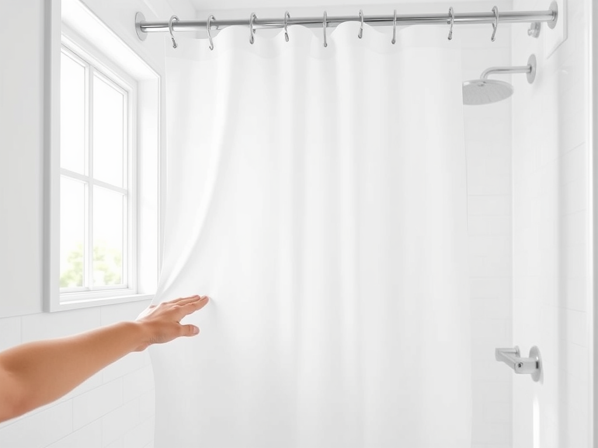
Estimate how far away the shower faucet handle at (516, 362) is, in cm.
166.1
